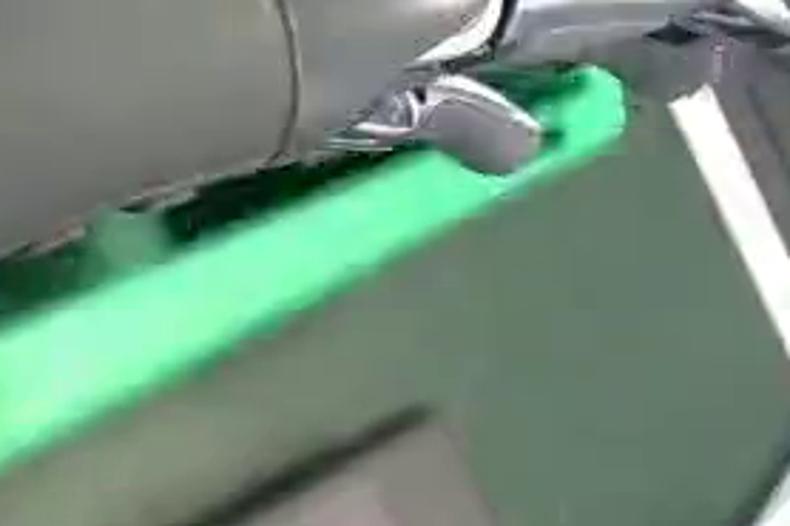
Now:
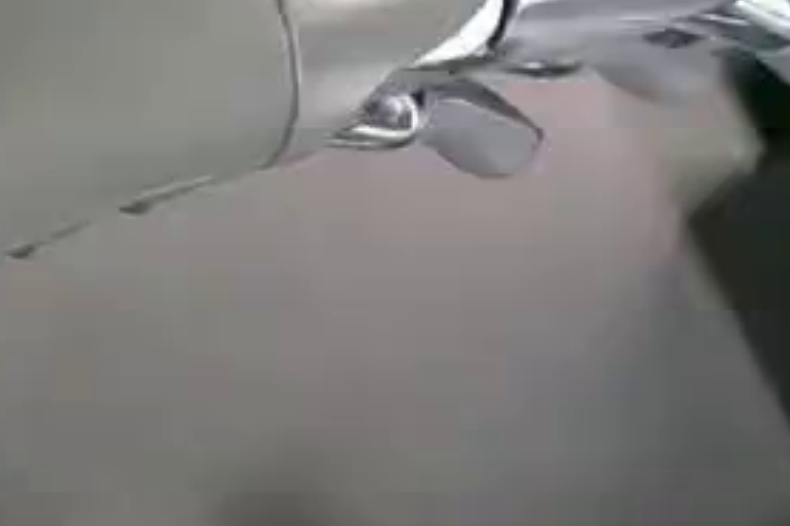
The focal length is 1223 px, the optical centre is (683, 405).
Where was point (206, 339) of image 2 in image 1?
out of view
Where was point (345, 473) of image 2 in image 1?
out of view
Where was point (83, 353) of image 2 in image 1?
out of view
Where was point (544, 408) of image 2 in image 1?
out of view
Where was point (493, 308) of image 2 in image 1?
out of view
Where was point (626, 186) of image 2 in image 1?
out of view
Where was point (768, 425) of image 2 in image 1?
out of view
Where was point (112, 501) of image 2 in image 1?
out of view
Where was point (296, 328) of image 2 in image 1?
out of view
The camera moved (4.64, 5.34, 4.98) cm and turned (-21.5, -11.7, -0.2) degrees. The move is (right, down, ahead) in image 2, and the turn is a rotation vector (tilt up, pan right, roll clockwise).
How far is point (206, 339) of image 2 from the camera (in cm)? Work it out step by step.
In image 1: out of view, so can't triangulate
Estimated depth ≈ 23.0 cm
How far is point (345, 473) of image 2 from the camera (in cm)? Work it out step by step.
In image 1: out of view, so can't triangulate
Estimated depth ≈ 24.8 cm
